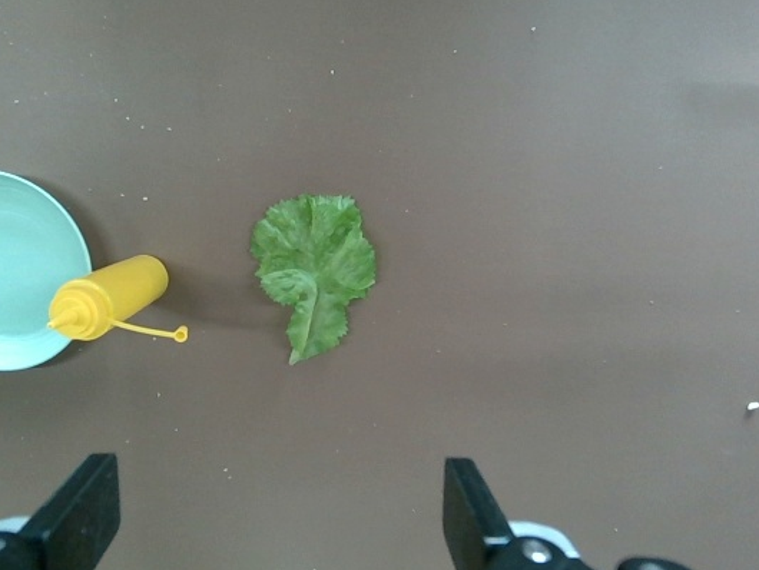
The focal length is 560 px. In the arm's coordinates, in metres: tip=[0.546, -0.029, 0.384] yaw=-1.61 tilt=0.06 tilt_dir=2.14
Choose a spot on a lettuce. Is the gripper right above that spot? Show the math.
Lettuce: pixel (311, 248)
Going straight down, the gripper lands at: (326, 273)
Error right in the image ~ -0.014 m
Error up in the image ~ 0.024 m
Image right, in the arm's axes = (cos(yaw), sin(yaw)) = (cos(-1.61), sin(-1.61)) = (-0.039, -0.999)
Image up, in the arm's axes = (-sin(yaw), cos(yaw)) = (0.999, -0.039)
Move = error right * image right + error up * image up = -0.014 * (-0.039, -0.999) + 0.024 * (0.999, -0.039) = (0.025, 0.013) m
New position = tip + move = (0.546, -0.029) + (0.025, 0.013) = (0.571, -0.016) m
Distance to move = sqrt(0.025**2 + 0.013**2) = 0.028 m
Lined up (within 0.02 m)? 0.028 >= 0.02, so no
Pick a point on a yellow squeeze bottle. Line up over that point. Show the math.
Yellow squeeze bottle: pixel (95, 302)
Going straight down, the gripper lands at: (326, 273)
Error right in the image ~ -0.165 m
Error up in the image ~ 0.001 m
Image right, in the arm's axes = (cos(yaw), sin(yaw)) = (cos(-1.61), sin(-1.61)) = (-0.039, -0.999)
Image up, in the arm's axes = (-sin(yaw), cos(yaw)) = (0.999, -0.039)
Move = error right * image right + error up * image up = -0.165 * (-0.039, -0.999) + 0.001 * (0.999, -0.039) = (0.007, 0.165) m
New position = tip + move = (0.546, -0.029) + (0.007, 0.165) = (0.553, 0.136) m
Distance to move = sqrt(0.007**2 + 0.165**2) = 0.165 m
Already lined up (within 0.02 m)? 0.165 >= 0.02, so no
